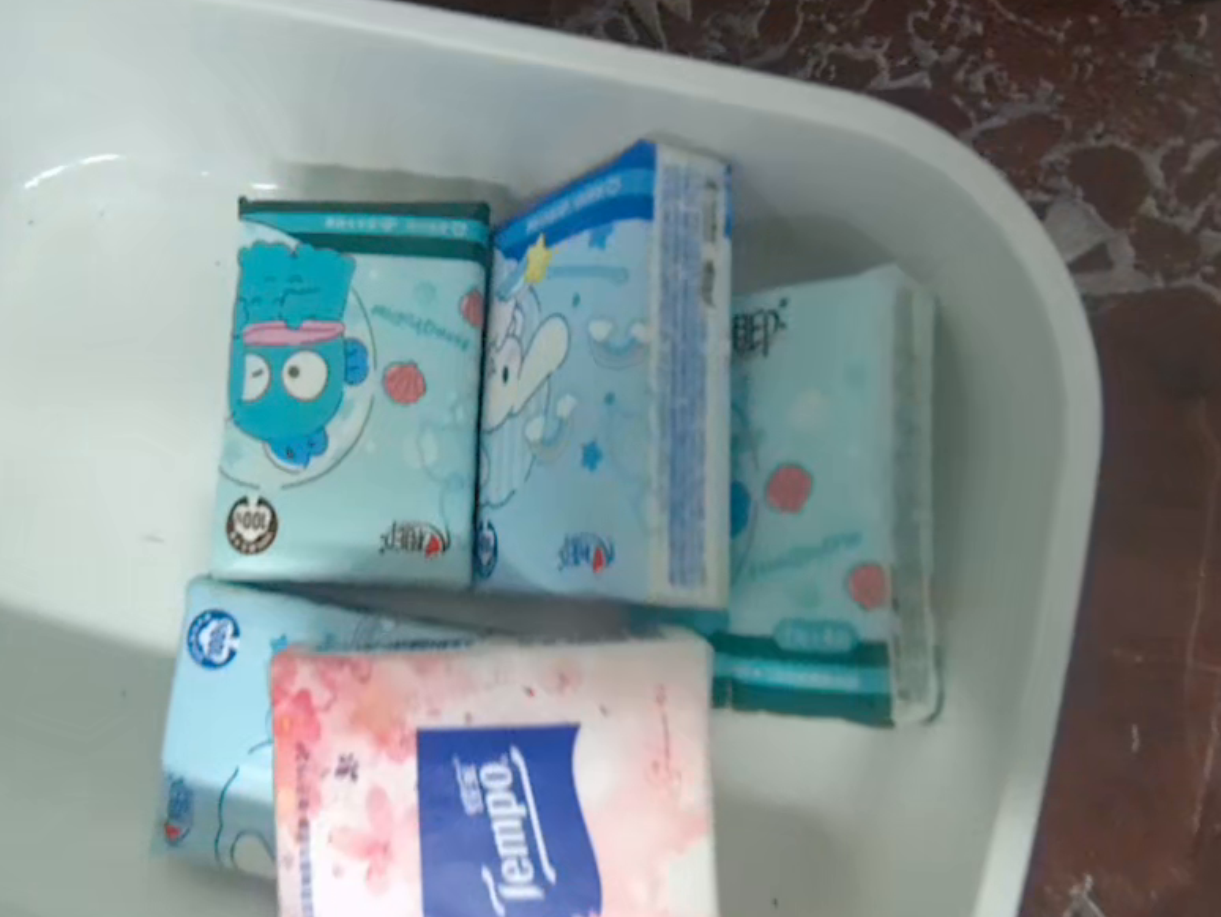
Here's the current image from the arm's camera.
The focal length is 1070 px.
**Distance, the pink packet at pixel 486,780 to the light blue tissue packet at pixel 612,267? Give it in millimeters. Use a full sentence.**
The estimated distance from the light blue tissue packet at pixel 612,267 to the pink packet at pixel 486,780 is 83 mm.

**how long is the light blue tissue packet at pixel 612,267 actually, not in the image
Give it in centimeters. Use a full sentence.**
Along its longest axis, the light blue tissue packet at pixel 612,267 measures 7.0 cm.

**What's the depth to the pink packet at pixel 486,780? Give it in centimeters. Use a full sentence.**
Along the camera's viewing axis, the pink packet at pixel 486,780 is 17.5 cm out.

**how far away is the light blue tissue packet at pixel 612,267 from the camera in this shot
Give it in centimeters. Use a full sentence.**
From the lens, the light blue tissue packet at pixel 612,267 is about 18.4 cm away.

